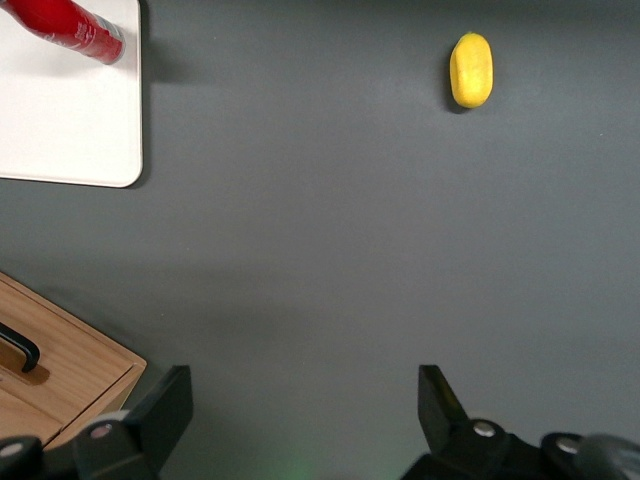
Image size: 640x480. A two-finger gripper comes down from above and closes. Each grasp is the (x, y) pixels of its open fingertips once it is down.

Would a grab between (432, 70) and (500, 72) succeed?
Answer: Yes

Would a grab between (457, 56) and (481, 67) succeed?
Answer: No

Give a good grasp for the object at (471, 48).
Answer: [[431, 75], [502, 71]]

